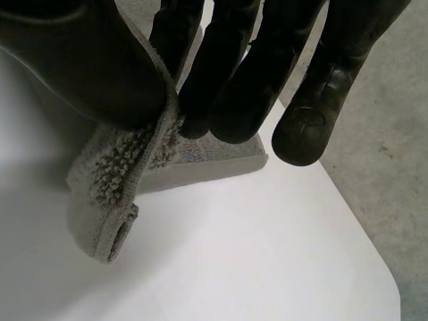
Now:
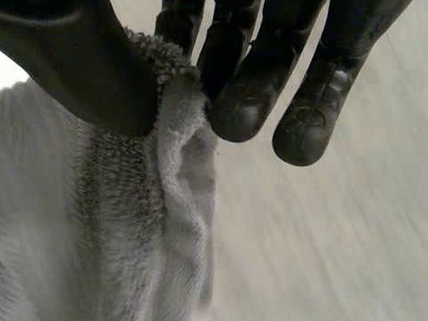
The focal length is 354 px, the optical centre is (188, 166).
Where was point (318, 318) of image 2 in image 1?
out of view
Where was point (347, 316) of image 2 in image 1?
out of view
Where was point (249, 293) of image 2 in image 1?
[422, 126]
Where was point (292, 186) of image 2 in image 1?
out of view
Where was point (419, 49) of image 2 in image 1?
out of view
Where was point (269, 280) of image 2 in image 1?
out of view
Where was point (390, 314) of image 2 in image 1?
out of view
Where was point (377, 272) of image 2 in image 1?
out of view
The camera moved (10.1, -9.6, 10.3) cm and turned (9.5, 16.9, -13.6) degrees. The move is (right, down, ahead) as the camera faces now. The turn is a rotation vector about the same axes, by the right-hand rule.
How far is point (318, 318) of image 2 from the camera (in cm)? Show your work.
In image 1: out of view, so can't triangulate
Depth ~ 54.1 cm
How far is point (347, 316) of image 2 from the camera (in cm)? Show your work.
In image 1: out of view, so can't triangulate
Depth ~ 53.1 cm
